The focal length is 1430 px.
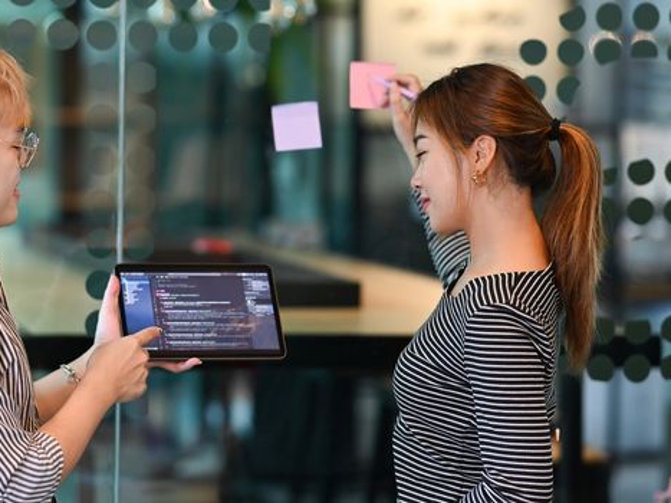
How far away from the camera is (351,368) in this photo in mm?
3019

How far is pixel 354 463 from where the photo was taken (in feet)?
12.7

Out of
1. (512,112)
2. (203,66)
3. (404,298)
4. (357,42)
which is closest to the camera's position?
(512,112)

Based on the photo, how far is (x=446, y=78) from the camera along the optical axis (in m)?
2.05

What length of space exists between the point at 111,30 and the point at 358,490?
154cm

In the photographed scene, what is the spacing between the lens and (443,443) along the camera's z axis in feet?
6.64

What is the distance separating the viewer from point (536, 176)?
2029 mm

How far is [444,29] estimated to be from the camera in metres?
4.60

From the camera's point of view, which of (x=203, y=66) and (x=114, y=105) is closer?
(x=114, y=105)

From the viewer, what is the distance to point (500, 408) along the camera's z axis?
1.86 metres

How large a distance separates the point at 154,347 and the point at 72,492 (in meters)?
1.10

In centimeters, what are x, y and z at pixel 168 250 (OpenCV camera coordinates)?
(-42, 0, 360)

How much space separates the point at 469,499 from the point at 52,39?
1357 mm

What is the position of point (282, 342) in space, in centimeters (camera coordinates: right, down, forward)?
(-8, 14, 214)

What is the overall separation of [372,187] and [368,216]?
0.49 ft

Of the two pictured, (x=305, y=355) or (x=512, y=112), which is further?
(x=305, y=355)

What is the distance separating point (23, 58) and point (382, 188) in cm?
330

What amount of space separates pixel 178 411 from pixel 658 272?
4.98 feet

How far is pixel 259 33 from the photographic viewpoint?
9.31 ft

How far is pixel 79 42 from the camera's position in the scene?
2920 millimetres

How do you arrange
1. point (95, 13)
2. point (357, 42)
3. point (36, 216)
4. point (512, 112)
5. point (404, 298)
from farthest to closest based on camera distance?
point (357, 42), point (36, 216), point (404, 298), point (95, 13), point (512, 112)

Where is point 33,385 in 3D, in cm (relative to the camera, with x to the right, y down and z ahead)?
(-41, 18, 195)
